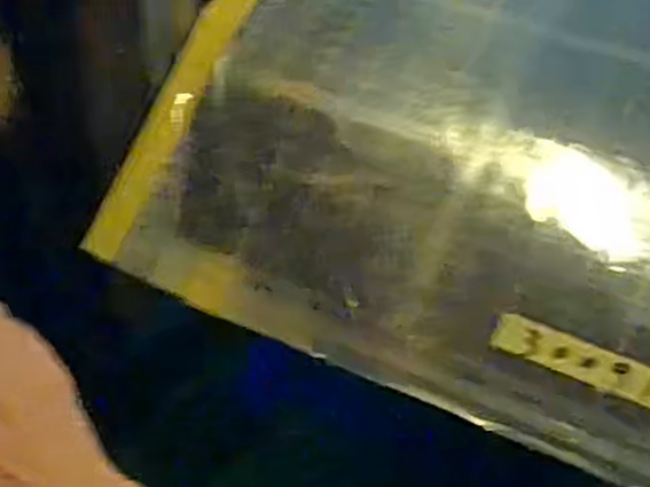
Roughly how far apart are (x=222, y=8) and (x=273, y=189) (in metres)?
0.149

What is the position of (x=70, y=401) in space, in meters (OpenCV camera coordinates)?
(-0.123, 0.076, 0.399)

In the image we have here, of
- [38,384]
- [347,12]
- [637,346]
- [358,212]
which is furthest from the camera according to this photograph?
[347,12]

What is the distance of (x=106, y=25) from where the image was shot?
523 millimetres

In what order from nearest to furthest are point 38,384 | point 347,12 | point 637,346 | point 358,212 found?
point 38,384 < point 637,346 < point 358,212 < point 347,12

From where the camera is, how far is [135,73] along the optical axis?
557mm

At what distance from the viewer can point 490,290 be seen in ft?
1.630

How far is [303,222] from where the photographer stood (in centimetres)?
53.8

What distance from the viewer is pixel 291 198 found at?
544 mm

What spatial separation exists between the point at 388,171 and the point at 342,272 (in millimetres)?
70

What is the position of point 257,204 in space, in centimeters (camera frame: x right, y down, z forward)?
(-4.5, -2.6, 54.6)

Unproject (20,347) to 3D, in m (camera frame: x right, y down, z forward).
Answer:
(-0.146, 0.050, 0.393)

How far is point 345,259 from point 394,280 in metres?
0.033

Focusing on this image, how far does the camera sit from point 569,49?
1.878ft

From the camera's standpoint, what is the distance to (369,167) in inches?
21.21

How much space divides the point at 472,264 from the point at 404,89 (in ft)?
0.433

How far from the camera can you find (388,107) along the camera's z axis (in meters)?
0.554

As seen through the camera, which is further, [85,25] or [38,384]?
[85,25]

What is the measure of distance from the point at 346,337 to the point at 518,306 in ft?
0.333

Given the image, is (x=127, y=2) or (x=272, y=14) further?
(x=272, y=14)

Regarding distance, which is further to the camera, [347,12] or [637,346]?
[347,12]

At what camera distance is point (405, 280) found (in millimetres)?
514

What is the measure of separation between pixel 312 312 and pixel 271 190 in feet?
0.279
